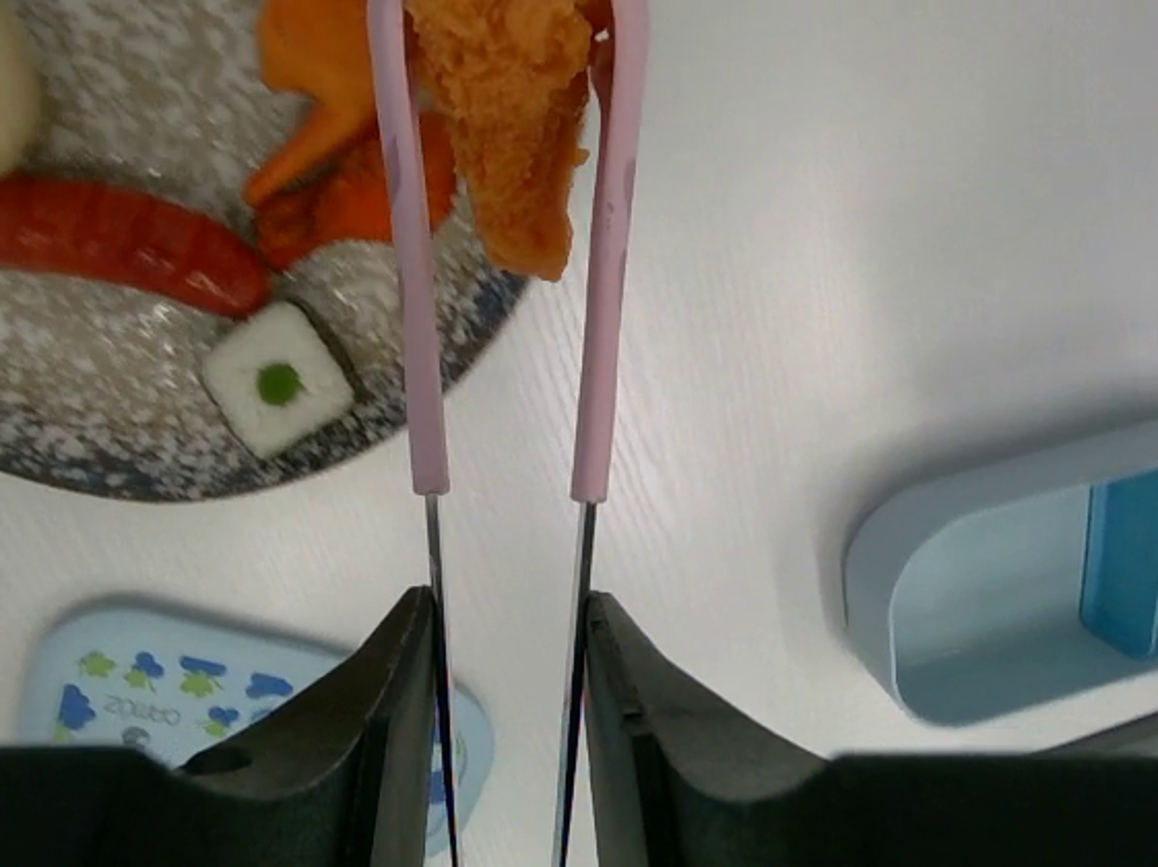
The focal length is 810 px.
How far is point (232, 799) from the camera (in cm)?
4.3
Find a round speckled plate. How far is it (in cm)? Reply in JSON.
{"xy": [54, 380], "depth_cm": 26.7}
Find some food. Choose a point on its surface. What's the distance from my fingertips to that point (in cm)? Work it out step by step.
Where the fingertips would meet: at (517, 607), depth ≈ 14.9 cm
Food: at (100, 232), depth ≈ 23.1 cm
Forward = object depth − fingertip depth = 23.1 − 14.9 = 8.2 cm
Right of the fingertips ≈ -12.2 cm
Down from the fingertips ≈ -9.8 cm
Distance = √(forward² + right² + down²) = √(8.2² + (-12.2)² + (-9.8)²) = 17.7 cm
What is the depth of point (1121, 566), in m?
0.351
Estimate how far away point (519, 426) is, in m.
0.305
